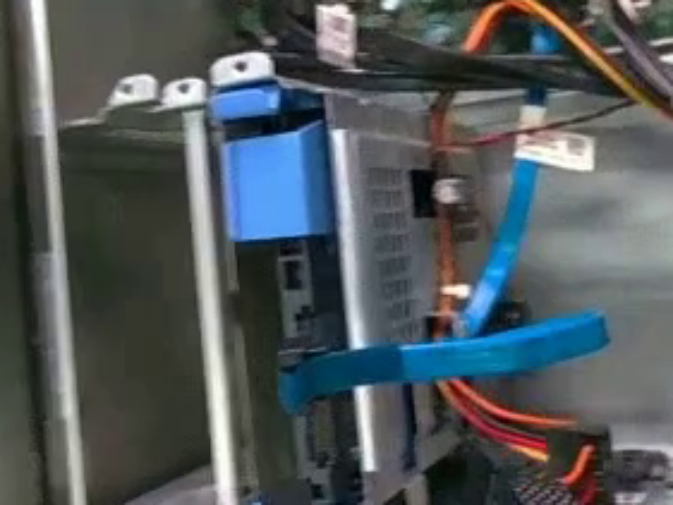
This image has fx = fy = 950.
| measured depth of the spot at [85, 166] | 31.0 centimetres |
| distance from the spot at [623, 472] to the spot at [396, 484] | 9.6 centimetres |
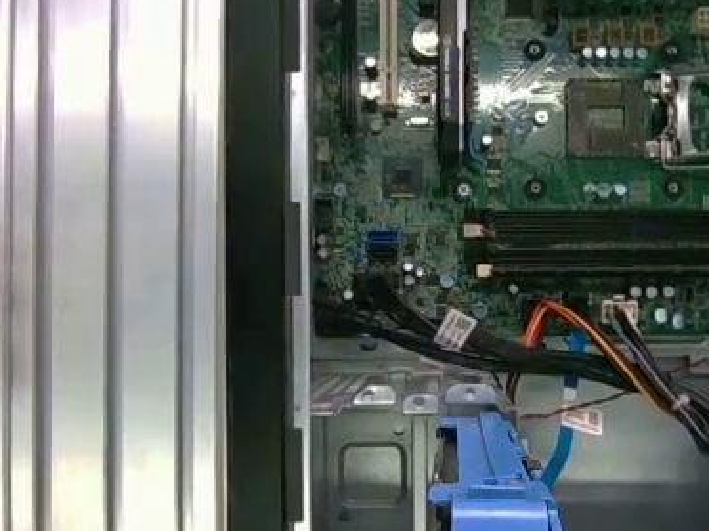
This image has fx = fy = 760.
| measured depth of the spot at [329, 218] | 41.2 centimetres |
| distance from the spot at [604, 340] to the spot at [419, 6] | 20.4 centimetres |
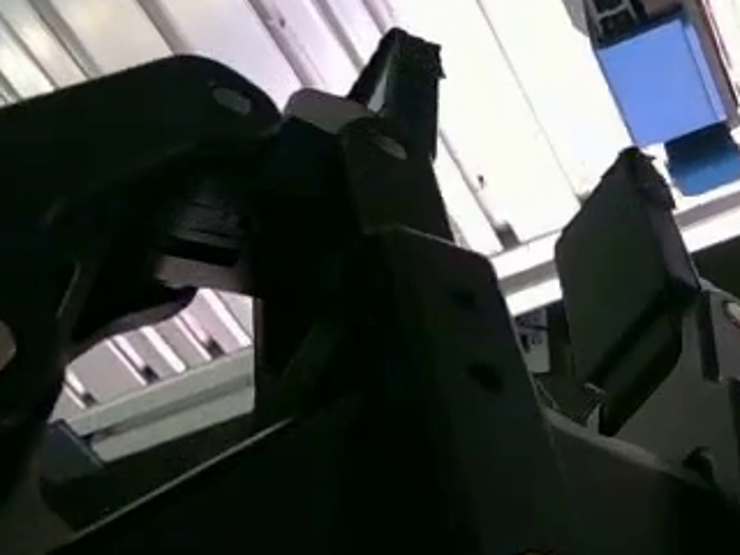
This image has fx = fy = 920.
| measured depth of the spot at [267, 322] | 11.0 centimetres |
| distance from the spot at [267, 322] to the spot at [563, 542] | 4.9 centimetres |
